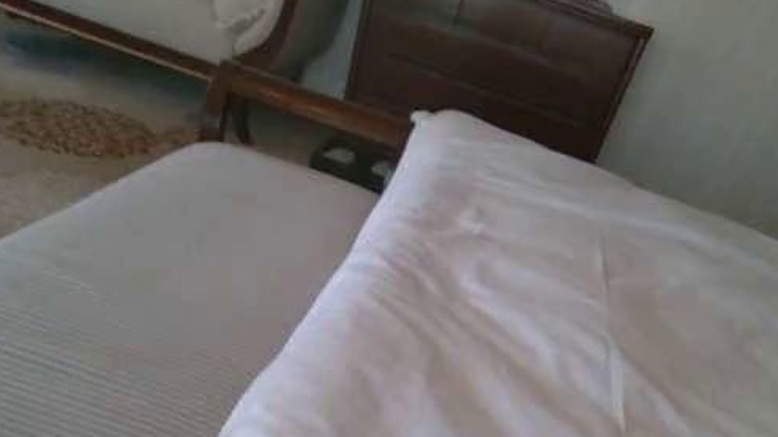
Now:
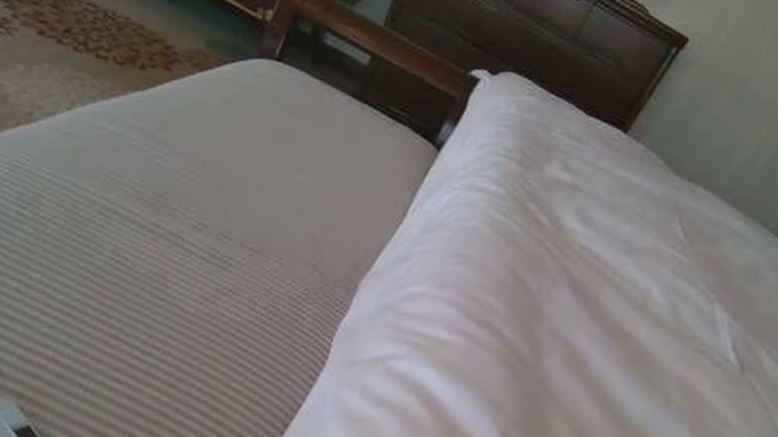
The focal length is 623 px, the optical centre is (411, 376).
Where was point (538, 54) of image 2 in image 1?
[505, 70]
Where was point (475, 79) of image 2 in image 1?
[412, 124]
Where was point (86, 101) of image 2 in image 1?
[64, 201]
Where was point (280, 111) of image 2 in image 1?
[207, 198]
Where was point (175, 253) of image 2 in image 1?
[66, 384]
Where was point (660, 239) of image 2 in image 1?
[567, 281]
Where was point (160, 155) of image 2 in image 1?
[67, 278]
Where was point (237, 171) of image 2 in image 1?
[148, 277]
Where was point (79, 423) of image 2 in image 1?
out of view
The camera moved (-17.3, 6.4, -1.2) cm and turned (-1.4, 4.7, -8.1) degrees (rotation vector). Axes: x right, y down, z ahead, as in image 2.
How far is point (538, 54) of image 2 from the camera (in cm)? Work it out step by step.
Match in image 1: (505, 70)
Lens distortion: small
With the camera's turn undone = (505, 70) rotated by (1.4, -4.7, 8.1) degrees = (497, 67)
Parallax in x = 497 - 538 = -41 px
Pixels from centre = 497 - 411 = 86 px
Depth = (focal length * move right - pixels from centre * move ahead) / parallax = (623 * (-17.3) - 86 * (-1.2)) / (-41) = (-10777.9 - (-103.2)) / (-41) = -10674.7 / (-41) = 260.4 cm
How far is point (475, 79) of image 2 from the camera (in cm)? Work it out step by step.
Match in image 1: (412, 124)
Lens distortion: small
With the camera's turn undone = (412, 124) rotated by (1.4, -4.7, 8.1) degrees = (398, 105)
Parallax in x = 398 - 475 = -77 px
Pixels from centre = 398 - 411 = -13 px
Depth = (focal length * move right - pixels from centre * move ahead) / parallax = (623 * (-17.3) - (-13) * (-1.2)) / (-77) = (-10777.9 - 15.6) / (-77) = -10793.5 / (-77) = 140.2 cm
